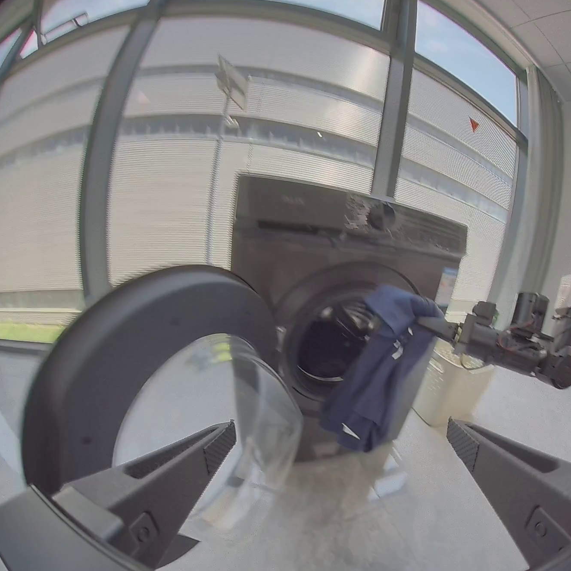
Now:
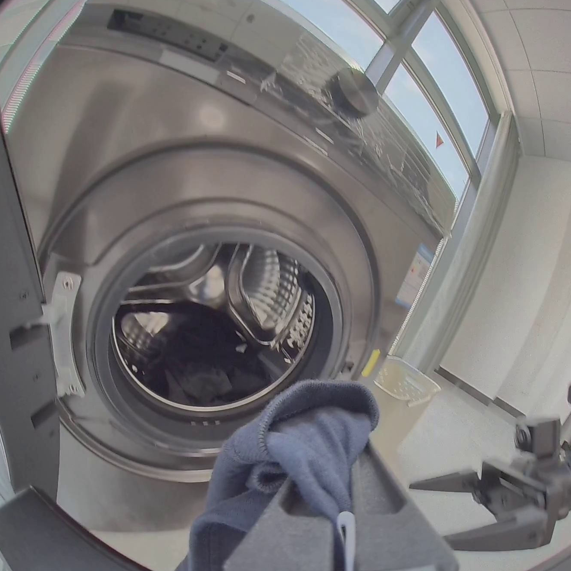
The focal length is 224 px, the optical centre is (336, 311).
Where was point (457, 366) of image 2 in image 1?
hidden
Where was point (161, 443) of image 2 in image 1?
[316, 397]
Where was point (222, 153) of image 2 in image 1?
[332, 270]
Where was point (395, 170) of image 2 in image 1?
[414, 241]
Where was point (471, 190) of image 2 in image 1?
[522, 157]
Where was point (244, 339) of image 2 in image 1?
[348, 338]
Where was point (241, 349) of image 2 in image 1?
[348, 344]
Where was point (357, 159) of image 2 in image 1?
[390, 247]
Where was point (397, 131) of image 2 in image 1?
[410, 216]
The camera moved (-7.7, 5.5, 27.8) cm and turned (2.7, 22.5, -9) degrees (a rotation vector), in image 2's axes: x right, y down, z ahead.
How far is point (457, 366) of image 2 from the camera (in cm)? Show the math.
Same point in image 1: hidden, so can't triangulate
Estimated depth ≈ 219.9 cm
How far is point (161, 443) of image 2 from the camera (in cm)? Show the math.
Same point in image 1: (316, 397)
Lens distortion: too large to triangulate
Estimated depth ≈ 21.8 cm
